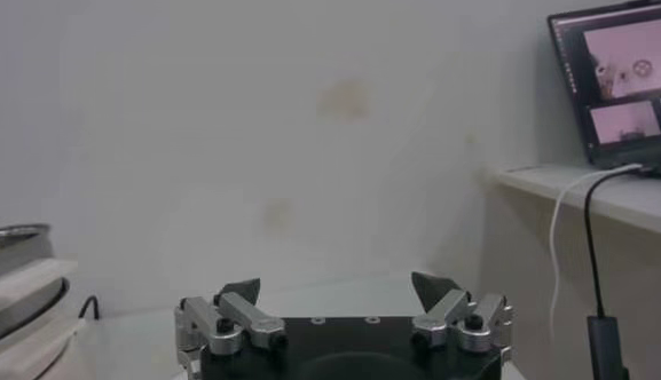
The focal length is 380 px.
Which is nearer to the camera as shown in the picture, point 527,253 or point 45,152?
point 45,152

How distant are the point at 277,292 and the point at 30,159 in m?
0.475

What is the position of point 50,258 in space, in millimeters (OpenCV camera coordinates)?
(-296, 72, 385)

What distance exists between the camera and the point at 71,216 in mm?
632

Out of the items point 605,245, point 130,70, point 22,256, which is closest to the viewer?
point 22,256

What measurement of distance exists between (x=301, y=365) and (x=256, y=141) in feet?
1.779

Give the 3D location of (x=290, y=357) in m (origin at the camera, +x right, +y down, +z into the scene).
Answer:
(-0.015, 0.062, 0.138)

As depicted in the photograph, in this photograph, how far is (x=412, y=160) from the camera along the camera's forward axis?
0.676 meters

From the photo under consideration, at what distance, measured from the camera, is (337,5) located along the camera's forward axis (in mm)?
623

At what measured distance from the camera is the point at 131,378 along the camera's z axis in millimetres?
485

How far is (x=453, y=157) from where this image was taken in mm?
682

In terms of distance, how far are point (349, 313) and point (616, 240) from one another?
20.81 inches

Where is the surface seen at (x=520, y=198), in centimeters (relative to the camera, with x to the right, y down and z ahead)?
(35.1, 1.6, 70.5)

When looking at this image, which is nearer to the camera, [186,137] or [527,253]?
[186,137]

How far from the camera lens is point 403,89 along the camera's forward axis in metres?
0.656

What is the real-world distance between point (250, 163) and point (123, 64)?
10.14 inches

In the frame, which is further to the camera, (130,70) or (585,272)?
(585,272)

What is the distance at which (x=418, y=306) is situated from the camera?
0.577 metres

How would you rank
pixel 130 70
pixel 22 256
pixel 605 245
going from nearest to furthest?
pixel 22 256, pixel 130 70, pixel 605 245

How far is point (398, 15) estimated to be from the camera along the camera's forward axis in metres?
0.636

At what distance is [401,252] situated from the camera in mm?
698

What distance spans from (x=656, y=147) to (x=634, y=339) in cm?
39.4

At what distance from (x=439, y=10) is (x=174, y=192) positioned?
545 mm
